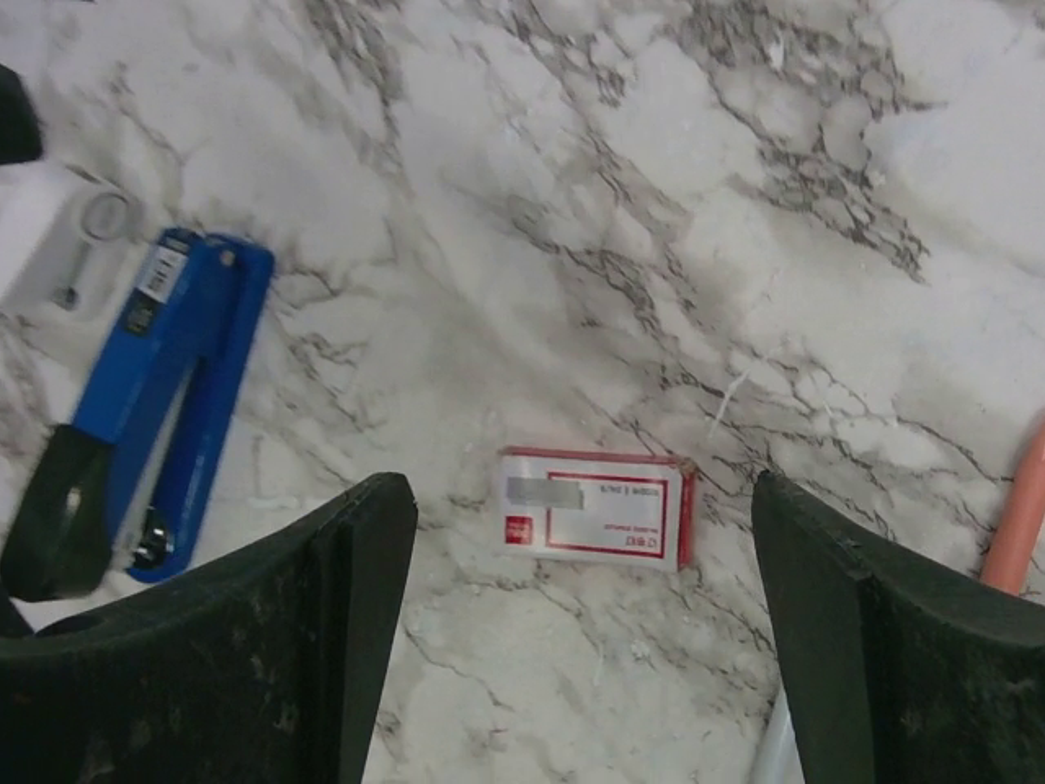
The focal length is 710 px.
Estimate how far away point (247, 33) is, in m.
0.29
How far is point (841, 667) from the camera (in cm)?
9.2
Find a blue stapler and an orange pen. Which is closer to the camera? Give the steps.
Blue stapler: at (113, 505), depth ≈ 26.0 cm
Orange pen: at (1036, 474), depth ≈ 22.0 cm
Depths: 22.0 < 26.0
Closer: orange pen
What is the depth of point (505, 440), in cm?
27.0
